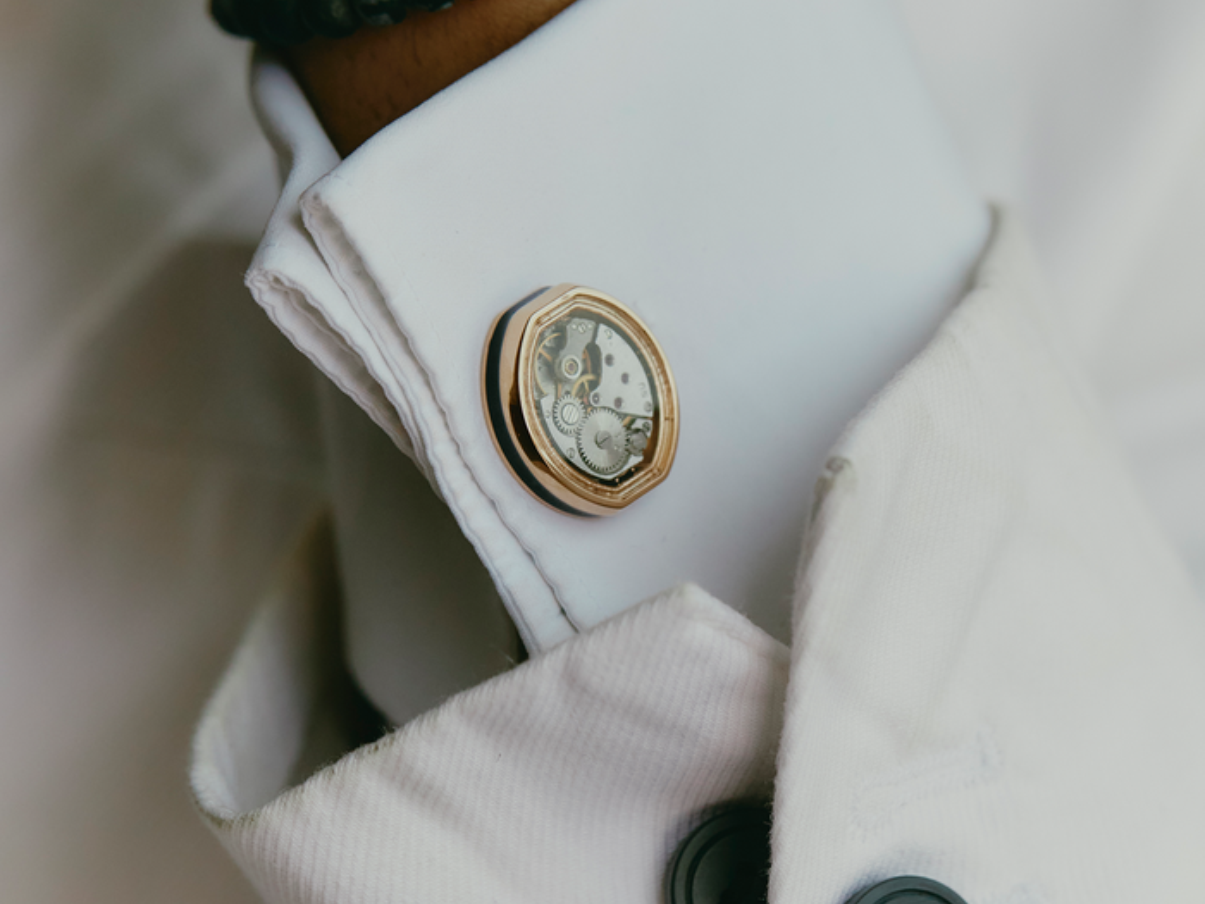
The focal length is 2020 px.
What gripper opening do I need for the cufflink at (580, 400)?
0.022 metres
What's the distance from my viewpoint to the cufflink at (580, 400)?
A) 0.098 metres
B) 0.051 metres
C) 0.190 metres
C) 0.190 metres
